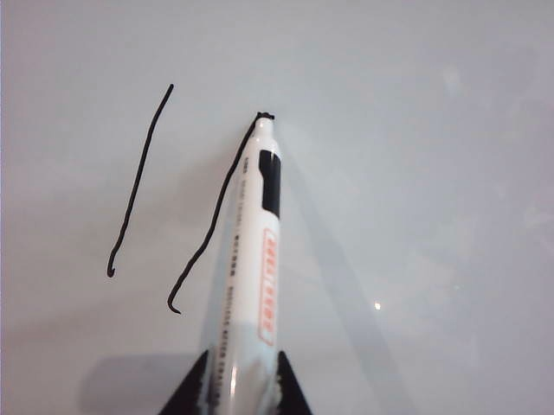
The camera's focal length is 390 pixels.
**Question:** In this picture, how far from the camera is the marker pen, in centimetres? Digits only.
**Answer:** 10.9

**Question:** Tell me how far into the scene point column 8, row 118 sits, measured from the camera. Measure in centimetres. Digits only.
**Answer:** 20.3

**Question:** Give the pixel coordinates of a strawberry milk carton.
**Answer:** no strawberry milk carton in view

